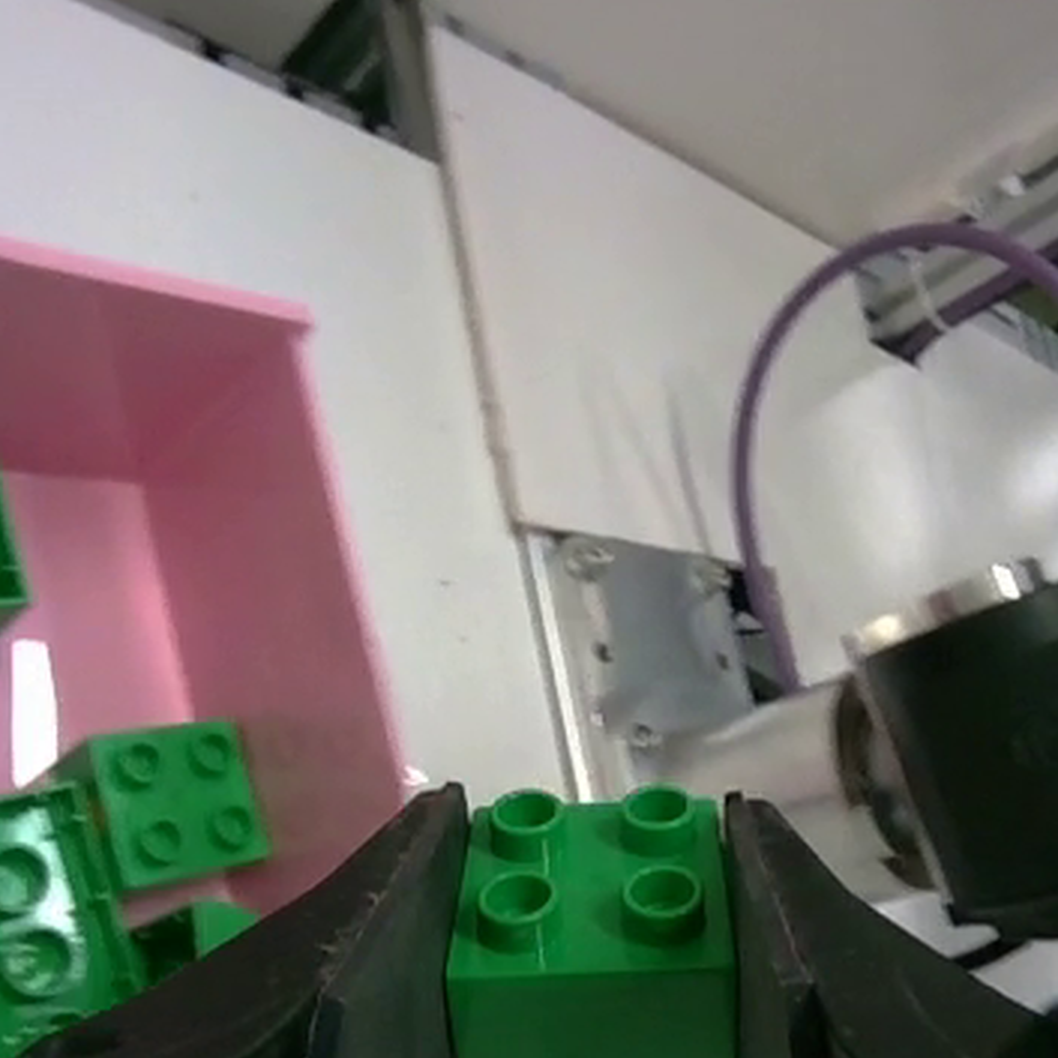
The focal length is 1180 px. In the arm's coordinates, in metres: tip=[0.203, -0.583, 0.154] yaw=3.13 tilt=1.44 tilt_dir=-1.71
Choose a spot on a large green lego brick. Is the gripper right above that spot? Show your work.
Large green lego brick: at (588, 966)
Where the gripper would land: (596, 821)
Gap right in the picture: about -0.012 m
Gap up in the picture: about -0.024 m
Picture right, in the arm's axes = (cos(yaw), sin(yaw)) = (cos(3.13), sin(3.13)) = (-1.000, 0.012)
Picture up, in the arm's axes = (-sin(yaw), cos(yaw)) = (-0.012, -1.000)
Move = gap right * picture right + gap up * picture up = -0.012 * (-1.000, 0.012) + (-0.024) * (-0.012, -1.000) = (0.012, 0.024) m
New position = tip + move = (0.203, -0.583) + (0.012, 0.024) = (0.215, -0.559) m
Distance to move = sqrt(0.012^2 + 0.024^2) = 0.027 m
Lined up (within 0.02 m)? 0.027 >= 0.02, so no
